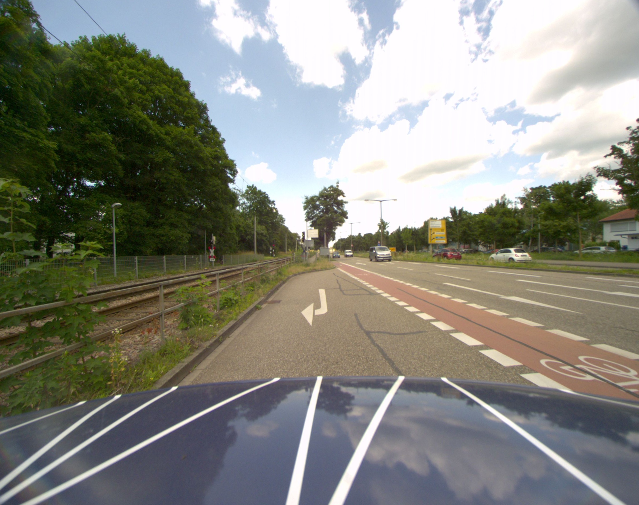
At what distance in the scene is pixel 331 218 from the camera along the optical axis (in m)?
38.2

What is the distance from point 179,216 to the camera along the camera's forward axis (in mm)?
21342

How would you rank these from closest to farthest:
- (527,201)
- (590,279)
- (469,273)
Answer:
(590,279)
(469,273)
(527,201)

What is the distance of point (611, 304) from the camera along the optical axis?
6184mm

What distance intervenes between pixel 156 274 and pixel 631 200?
45325 mm

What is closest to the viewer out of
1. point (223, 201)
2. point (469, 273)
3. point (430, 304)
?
point (430, 304)

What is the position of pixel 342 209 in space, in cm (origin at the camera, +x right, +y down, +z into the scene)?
(379, -688, 3928)

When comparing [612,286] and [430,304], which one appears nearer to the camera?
[430,304]

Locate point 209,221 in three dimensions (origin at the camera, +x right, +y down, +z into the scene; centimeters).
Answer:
(-1200, -342, 2660)

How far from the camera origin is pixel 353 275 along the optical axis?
15.7 metres

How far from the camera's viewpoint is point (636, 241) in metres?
34.3

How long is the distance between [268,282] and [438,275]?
32.3 ft

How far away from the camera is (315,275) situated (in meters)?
16.6

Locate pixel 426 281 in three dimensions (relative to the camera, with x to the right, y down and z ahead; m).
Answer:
(5.31, 1.41, 11.91)

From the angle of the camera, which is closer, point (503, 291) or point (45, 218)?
point (503, 291)

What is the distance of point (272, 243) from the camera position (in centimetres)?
6537

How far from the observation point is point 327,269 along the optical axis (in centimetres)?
2009

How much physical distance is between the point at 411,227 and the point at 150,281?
60.6m

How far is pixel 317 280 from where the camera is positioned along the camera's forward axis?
13654 millimetres

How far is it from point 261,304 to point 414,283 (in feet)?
24.0

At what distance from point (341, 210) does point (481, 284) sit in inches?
1188

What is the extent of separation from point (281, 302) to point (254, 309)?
1593 mm

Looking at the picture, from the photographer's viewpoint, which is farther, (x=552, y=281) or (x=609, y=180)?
(x=609, y=180)
